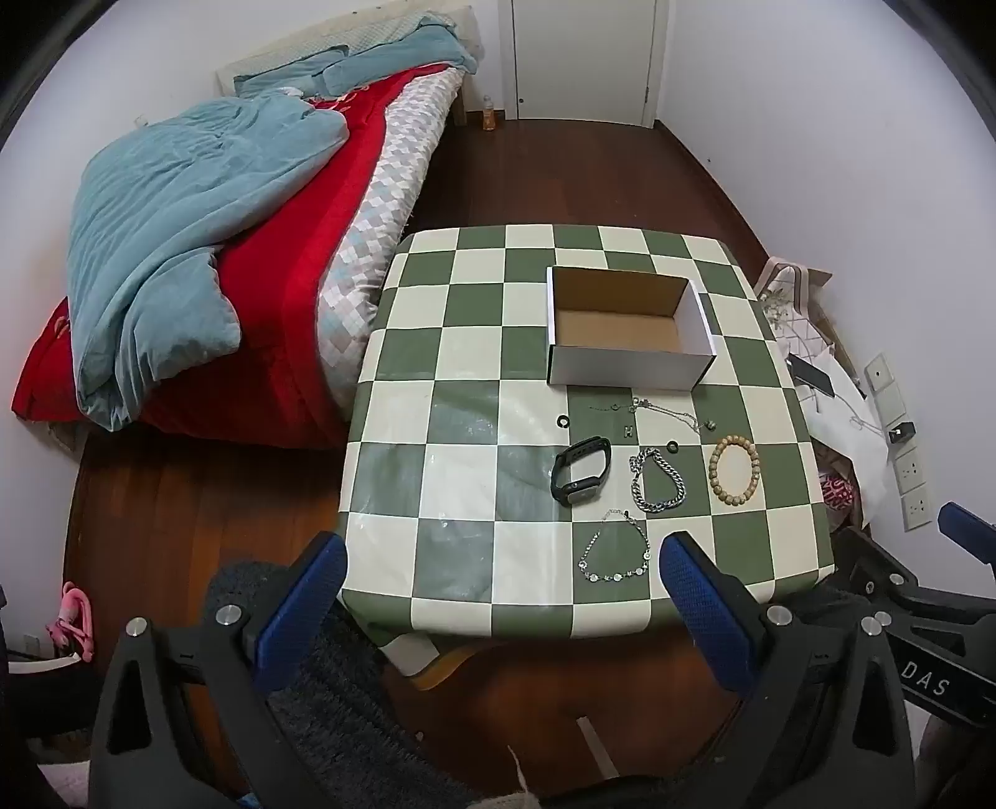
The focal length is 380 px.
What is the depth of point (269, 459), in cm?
87.0
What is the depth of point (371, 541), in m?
0.349
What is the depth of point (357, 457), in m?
0.391
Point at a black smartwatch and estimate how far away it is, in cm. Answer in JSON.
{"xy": [572, 493], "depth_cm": 33.5}
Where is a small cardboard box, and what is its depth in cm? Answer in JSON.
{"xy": [617, 327], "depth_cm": 45.1}
